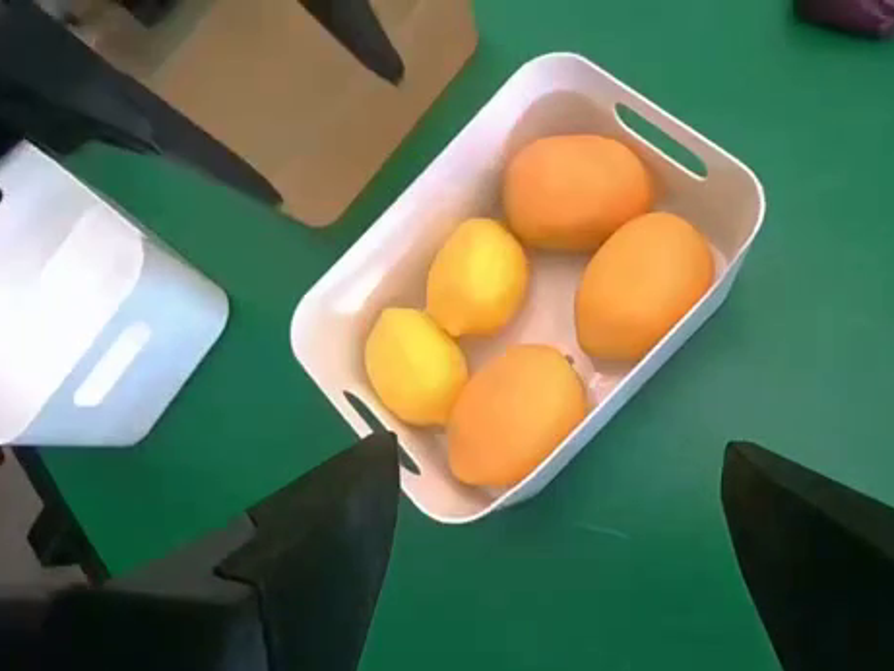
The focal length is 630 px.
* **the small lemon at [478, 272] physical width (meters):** 0.057
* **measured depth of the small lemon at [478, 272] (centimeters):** 31.3
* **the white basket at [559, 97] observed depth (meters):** 0.312
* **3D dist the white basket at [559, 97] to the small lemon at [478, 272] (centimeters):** 9.6
